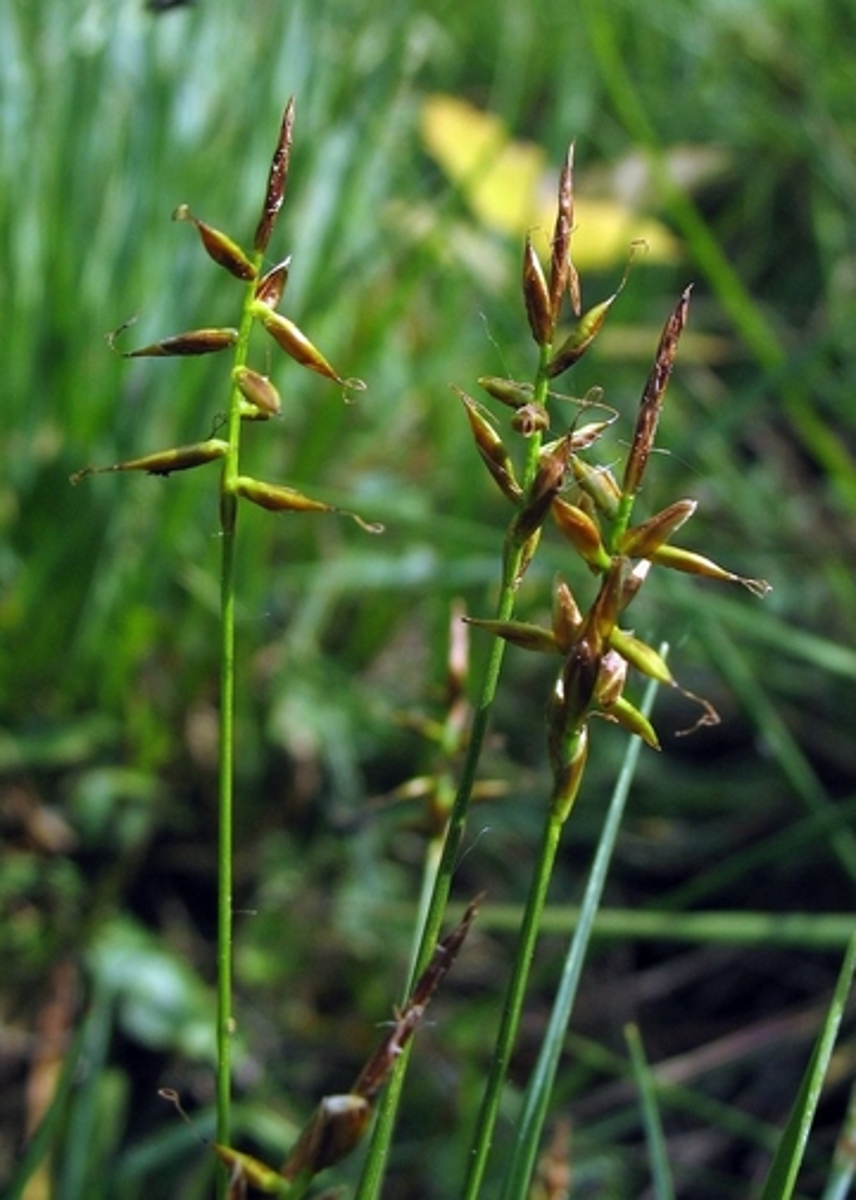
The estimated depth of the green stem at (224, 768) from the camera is 10.0 cm.
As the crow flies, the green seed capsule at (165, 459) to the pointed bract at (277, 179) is 1.2 cm.
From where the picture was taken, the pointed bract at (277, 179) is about 9.2 cm away.
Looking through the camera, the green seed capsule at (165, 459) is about 9.4 cm away.
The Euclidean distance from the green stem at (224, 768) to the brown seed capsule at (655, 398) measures 2.5 cm.
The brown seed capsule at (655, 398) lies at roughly 9.0 cm from the camera.
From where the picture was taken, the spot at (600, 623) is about 9.2 cm away.
